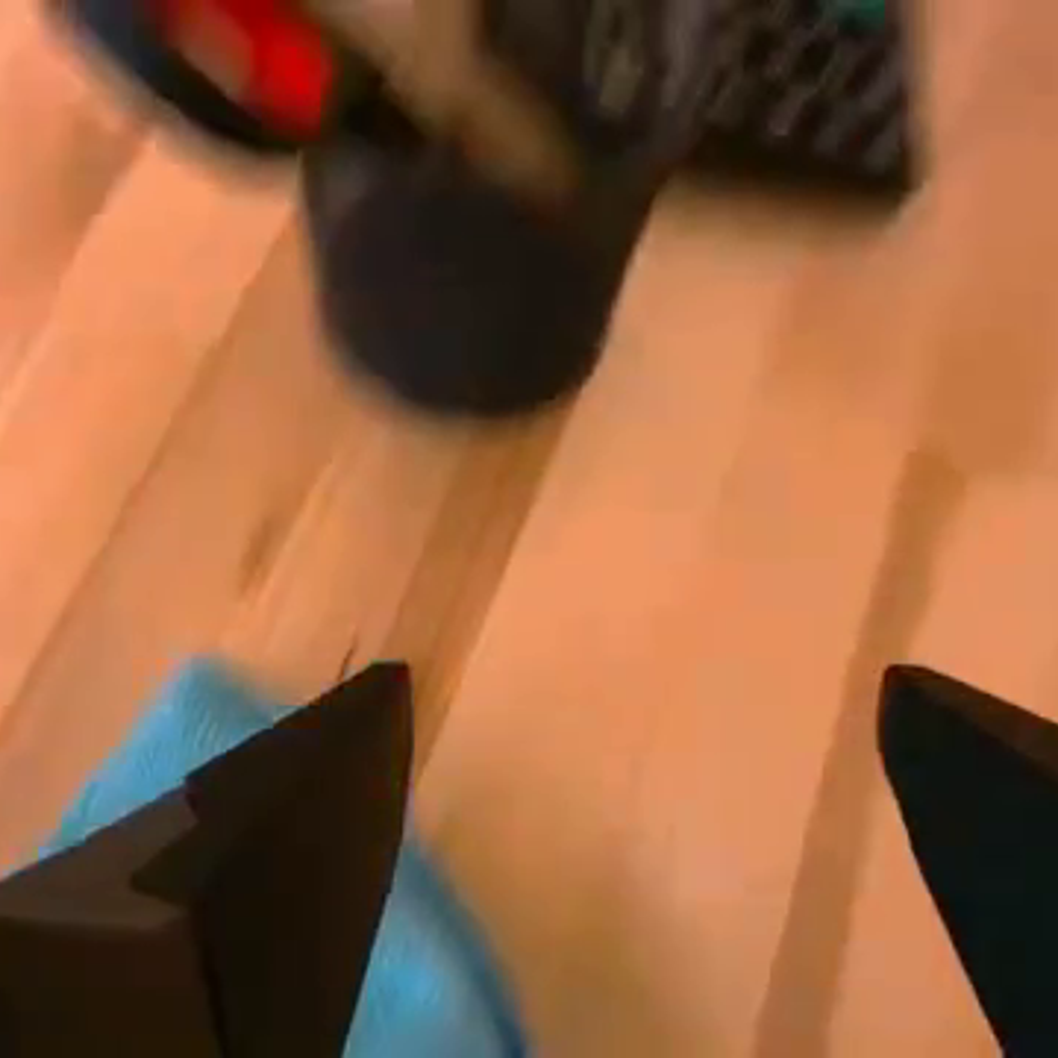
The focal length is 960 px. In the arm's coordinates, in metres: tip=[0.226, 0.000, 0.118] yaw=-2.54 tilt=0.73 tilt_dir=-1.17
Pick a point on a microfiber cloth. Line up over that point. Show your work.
Microfiber cloth: at (433, 1012)
Going straight down, the gripper lands at: (516, 808)
Offset right in the picture ≈ -0.019 m
Offset up in the picture ≈ -0.045 m
Picture right, in the arm's axes = (cos(yaw), sin(yaw)) = (cos(-2.54), sin(-2.54)) = (-0.824, -0.566)
Picture up, in the arm's axes = (-sin(yaw), cos(yaw)) = (0.566, -0.824)
Move = offset right × picture right + offset up × picture up = -0.019 × (-0.824, -0.566) + (-0.045) × (0.566, -0.824) = (-0.010, 0.048) m
Target = tip + move = (0.226, 0.000) + (-0.010, 0.048) = (0.216, 0.048) m
Distance to move = √((-0.010)² + 0.048²) = 0.049 m
Already lined up (within 0.02 m)? 0.049 ≥ 0.02, so no
